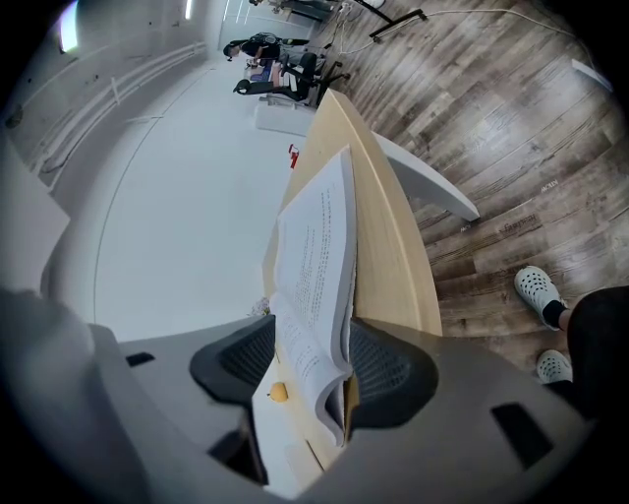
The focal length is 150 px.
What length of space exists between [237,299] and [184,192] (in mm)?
957

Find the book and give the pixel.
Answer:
[316,241]

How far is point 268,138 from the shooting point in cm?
143.3

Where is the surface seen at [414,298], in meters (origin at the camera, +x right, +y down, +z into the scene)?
(0.051, 0.027, 0.067)

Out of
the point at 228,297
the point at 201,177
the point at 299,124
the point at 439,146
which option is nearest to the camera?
the point at 439,146

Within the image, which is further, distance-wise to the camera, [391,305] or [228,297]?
[228,297]

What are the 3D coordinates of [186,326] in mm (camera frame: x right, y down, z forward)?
(-806, 492, 689)

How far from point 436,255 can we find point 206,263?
1.43 meters

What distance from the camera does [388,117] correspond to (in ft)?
2.61

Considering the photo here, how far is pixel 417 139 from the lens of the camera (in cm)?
65.8

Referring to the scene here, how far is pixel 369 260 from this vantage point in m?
0.10

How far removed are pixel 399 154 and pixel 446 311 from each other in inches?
35.37

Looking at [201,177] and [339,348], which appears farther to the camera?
[201,177]

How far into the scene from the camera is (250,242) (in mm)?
1028

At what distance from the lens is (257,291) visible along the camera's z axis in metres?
0.94

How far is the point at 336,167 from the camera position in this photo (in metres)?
0.11

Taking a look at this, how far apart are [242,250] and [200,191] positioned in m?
0.62

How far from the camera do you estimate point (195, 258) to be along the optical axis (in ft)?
2.76
